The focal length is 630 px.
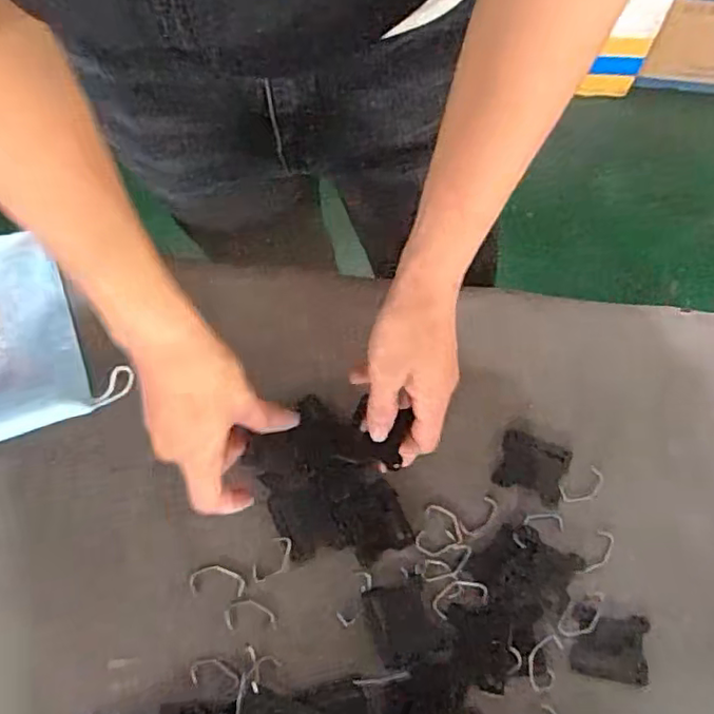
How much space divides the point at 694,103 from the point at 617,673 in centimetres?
126.6

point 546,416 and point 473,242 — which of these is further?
point 546,416

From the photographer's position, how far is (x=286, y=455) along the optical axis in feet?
1.502

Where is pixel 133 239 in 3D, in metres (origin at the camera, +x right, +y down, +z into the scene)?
(-0.117, -0.061, 0.342)

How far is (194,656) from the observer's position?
1.374 feet

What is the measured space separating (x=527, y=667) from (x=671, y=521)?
147 millimetres

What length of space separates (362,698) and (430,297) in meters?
0.261

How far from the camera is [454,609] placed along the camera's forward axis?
0.421 meters

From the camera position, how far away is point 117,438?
0.482m

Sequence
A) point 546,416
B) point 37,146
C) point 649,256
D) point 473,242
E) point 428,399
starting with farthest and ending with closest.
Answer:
point 649,256 → point 546,416 → point 428,399 → point 473,242 → point 37,146

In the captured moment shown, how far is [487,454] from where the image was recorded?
46.0 centimetres

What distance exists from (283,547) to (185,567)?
0.070 metres

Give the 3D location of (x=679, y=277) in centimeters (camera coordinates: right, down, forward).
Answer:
(63.2, -15.3, 120.7)

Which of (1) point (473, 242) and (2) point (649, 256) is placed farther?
(2) point (649, 256)

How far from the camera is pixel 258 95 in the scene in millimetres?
397

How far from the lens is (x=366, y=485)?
1.475 feet

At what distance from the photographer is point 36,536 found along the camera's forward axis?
1.518ft

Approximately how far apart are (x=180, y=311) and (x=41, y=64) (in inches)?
5.16

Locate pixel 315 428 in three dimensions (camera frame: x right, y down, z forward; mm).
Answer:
(-29, 53, 466)

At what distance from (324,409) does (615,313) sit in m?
0.244

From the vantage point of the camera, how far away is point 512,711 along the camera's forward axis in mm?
395

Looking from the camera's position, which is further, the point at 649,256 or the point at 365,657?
the point at 649,256

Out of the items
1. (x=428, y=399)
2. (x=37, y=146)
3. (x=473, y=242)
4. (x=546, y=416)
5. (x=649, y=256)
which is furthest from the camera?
(x=649, y=256)
